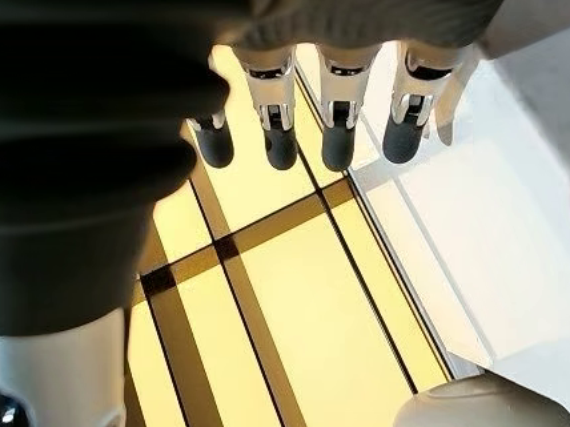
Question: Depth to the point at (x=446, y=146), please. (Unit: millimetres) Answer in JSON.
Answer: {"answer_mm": 155}

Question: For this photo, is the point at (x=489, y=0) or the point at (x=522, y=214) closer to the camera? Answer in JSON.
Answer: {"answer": "point at (x=489, y=0)"}

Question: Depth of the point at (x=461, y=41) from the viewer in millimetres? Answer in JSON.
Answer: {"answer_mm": 97}

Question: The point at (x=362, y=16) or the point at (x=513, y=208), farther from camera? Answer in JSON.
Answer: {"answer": "point at (x=513, y=208)"}

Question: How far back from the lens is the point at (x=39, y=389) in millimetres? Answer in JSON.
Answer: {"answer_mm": 62}

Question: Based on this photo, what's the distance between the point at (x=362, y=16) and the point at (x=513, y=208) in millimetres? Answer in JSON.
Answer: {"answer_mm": 70}

